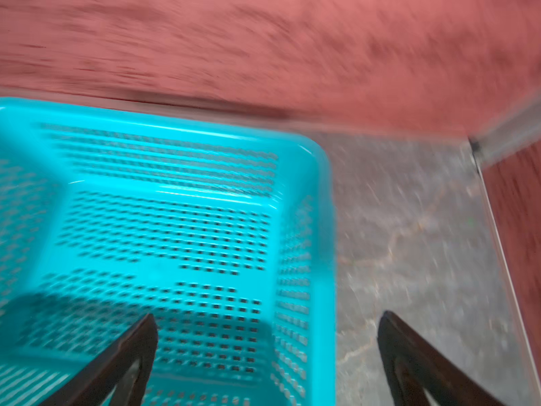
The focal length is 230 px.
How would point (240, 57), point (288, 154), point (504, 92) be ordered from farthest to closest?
point (504, 92) → point (240, 57) → point (288, 154)

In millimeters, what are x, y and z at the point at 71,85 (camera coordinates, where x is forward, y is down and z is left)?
(342, -173, 313)

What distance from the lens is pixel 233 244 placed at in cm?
28.8

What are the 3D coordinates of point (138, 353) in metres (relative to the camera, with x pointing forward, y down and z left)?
(0.083, 0.052, 0.049)

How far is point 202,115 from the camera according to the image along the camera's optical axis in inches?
13.57

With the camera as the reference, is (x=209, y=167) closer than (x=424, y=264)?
Yes

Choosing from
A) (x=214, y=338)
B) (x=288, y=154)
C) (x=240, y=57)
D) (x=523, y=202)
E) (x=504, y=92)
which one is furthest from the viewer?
(x=523, y=202)

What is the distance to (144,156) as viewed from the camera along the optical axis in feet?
0.841

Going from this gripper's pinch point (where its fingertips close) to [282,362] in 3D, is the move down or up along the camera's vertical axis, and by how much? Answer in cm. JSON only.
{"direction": "down", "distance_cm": 9.6}

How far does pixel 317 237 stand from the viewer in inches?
7.68

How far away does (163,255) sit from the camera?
28.0 cm

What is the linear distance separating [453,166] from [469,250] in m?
0.117

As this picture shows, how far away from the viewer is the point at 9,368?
228 mm

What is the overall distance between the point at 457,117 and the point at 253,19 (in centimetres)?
33.2

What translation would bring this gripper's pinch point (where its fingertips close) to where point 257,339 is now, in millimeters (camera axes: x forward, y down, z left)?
(162, 94, 11)

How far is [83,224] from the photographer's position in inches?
11.17

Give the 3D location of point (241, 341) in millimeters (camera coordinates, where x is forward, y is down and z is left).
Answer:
(255, 144, 33)

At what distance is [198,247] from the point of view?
283 millimetres

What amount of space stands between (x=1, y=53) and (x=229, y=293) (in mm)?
439

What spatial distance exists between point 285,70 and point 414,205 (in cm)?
24.7

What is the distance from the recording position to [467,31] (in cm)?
24.0

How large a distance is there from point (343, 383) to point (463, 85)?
37.3 cm

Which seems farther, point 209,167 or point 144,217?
point 144,217

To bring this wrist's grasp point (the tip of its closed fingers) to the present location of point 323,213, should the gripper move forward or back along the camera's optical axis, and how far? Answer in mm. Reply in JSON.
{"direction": "forward", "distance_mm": 103}

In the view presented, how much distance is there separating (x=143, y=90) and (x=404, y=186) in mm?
414

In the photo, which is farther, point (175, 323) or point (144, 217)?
point (144, 217)

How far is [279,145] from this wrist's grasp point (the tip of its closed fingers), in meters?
0.163
